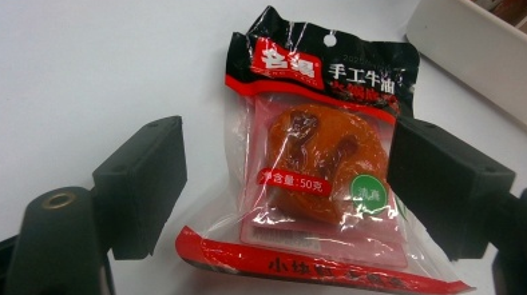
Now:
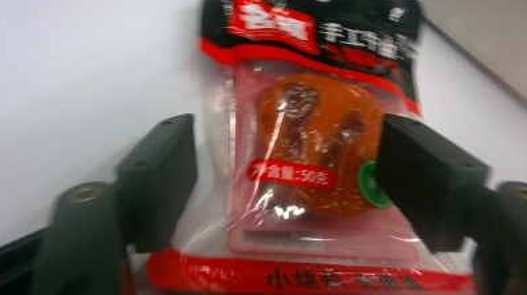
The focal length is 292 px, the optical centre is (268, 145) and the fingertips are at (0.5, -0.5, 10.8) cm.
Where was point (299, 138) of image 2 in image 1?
[301, 154]
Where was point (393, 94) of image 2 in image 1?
[390, 123]
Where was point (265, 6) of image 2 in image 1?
[282, 50]
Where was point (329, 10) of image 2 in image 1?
[336, 53]
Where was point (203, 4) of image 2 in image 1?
[228, 49]
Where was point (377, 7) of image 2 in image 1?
[378, 51]
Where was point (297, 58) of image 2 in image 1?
[305, 91]
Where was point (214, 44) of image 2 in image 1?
[236, 80]
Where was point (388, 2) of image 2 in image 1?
[388, 46]
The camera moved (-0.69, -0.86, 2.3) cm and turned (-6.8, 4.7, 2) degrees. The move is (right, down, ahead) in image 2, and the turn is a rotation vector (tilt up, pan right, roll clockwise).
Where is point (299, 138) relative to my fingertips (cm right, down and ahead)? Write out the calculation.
Match in image 1: (301, 154)
Lens distortion: small
Without the rotation = (301, 154) rotated by (6.8, -4.7, -2) degrees = (277, 119)
Disparity in x = 277 - 299 = -22 px
Pixels from centre = 277 - 268 = 9 px
Depth = (focal length · move right - pixels from centre · move ahead) / disparity = (292 · (-0.69) - 9 · 2.3) / (-22) = (-201.48 - 20.7) / (-22) = -222.18 / (-22) = 10.1 cm
Right of the camera = (x - centre x) · depth / focal length = (299 - 268) · 10.1 / 292 = 1.1 cm
Down from the camera = (y - centre y) · depth / focal length = (138 - 145) · 10.1 / 292 = -0.2 cm
Offset = (right, down, depth) - fingertips = (1.1, -0.2, 10.1) - (0.5, -0.5, 10.8) = (0.6, 0.3, -0.7) cm
Is that point where the fingertips would close? yes
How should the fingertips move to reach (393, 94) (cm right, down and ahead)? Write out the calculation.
Match in image 1: (390, 123)
Lens distortion: small
Without the rotation = (390, 123) rotated by (6.8, -4.7, -2) degrees = (363, 85)
Disparity in x = 363 - 393 = -30 px
Pixels from centre = 363 - 268 = 95 px
Depth = (focal length · move right - pixels from centre · move ahead) / disparity = (292 · (-0.69) - 95 · 2.3) / (-30) = (-201.48 - 218.5) / (-30) = -419.98 / (-30) = 14.0 cm
Right of the camera = (x - centre x) · depth / focal length = (393 - 268) · 14.0 / 292 = 6.0 cm
Down from the camera = (y - centre y) · depth / focal length = (94 - 145) · 14.0 / 292 = -2.4 cm
Offset = (right, down, depth) - fingertips = (6.0, -2.4, 14.0) - (0.5, -0.5, 10.8) = (5.5, -1.9, 3.2) cm
Is that point where the fingertips would close? no
